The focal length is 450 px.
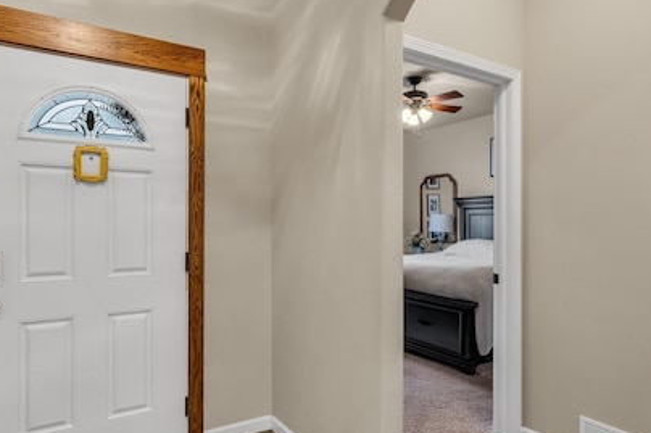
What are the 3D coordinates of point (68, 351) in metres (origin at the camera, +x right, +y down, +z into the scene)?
(-1.24, 0.66, 2.18)

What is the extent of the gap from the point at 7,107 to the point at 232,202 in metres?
1.13

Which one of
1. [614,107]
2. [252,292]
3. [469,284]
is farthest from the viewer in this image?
[469,284]

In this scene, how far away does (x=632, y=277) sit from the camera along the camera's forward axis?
6.70 ft

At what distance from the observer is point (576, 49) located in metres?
2.29

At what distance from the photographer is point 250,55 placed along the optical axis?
2.71 meters

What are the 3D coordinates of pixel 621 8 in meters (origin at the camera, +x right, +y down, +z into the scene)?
(1.41, -0.99, 2.11)

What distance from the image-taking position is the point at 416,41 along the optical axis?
7.29 feet

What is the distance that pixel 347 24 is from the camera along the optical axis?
205 cm

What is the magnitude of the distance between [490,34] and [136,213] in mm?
2124

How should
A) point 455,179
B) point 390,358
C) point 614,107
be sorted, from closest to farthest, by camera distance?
point 390,358 < point 614,107 < point 455,179

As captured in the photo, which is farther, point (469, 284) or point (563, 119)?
point (469, 284)

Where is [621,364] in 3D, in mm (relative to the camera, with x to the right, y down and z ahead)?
(1421, 714, 2064)

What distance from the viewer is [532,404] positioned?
2.43 meters

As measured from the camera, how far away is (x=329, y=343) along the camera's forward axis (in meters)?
2.15

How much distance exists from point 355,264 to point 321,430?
905mm

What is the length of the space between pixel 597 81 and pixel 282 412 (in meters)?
2.46

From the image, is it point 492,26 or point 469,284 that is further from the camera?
point 469,284

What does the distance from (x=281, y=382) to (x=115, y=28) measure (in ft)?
6.95

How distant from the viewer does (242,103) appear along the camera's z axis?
268 cm

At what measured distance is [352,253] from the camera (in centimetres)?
199

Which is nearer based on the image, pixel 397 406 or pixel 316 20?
pixel 397 406

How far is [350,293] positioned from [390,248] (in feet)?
1.06
